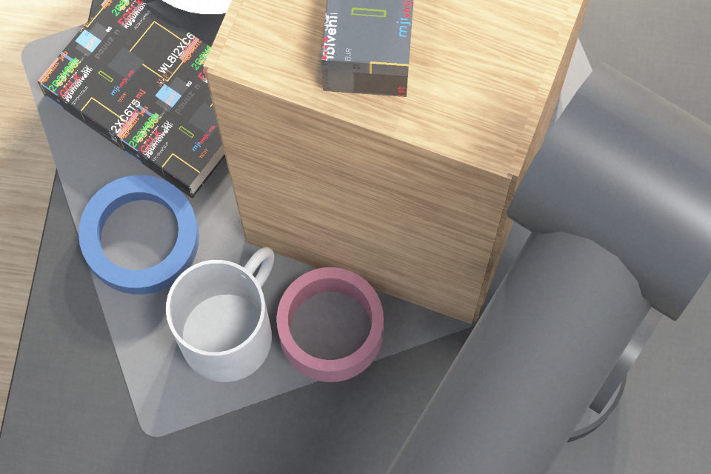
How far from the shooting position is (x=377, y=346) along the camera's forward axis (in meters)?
1.46

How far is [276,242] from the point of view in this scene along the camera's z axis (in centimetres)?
147.6

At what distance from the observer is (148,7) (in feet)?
5.08

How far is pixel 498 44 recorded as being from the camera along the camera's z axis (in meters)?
1.12

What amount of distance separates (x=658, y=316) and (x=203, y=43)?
53.5cm

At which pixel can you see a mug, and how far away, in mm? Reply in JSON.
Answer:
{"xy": [222, 316], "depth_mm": 1493}

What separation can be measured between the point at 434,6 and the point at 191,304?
45.9 cm

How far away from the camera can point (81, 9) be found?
2.40m

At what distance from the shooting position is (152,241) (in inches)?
59.78

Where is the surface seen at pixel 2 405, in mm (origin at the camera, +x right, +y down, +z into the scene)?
(-489, 233, 2228)

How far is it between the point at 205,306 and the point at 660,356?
42.3 cm

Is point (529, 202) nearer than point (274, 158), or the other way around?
point (529, 202)

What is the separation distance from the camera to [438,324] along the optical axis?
149.4 cm

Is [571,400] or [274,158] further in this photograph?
[274,158]

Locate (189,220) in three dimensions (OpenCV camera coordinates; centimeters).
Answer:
(-15.5, -1.6, 149.9)

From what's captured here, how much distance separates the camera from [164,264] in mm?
1487

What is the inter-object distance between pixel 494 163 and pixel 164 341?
500 millimetres
